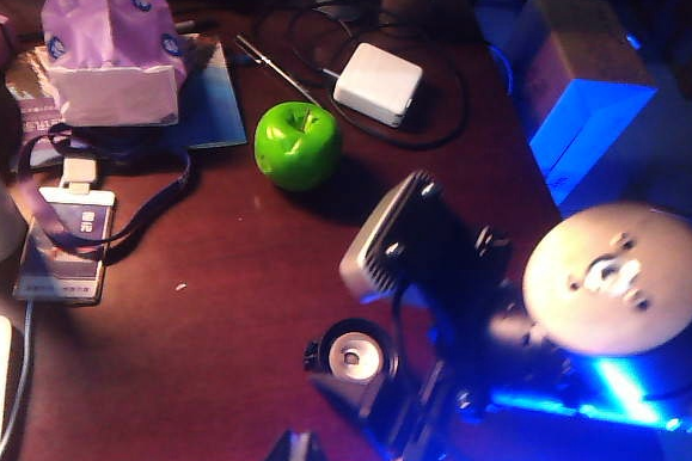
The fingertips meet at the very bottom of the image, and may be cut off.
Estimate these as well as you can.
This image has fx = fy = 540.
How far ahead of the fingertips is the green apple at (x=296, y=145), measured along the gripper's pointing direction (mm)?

About 375 mm along the axis.

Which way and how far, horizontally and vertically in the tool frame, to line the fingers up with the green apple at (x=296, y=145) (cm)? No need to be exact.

Move the gripper 4 cm to the left and 9 cm down.

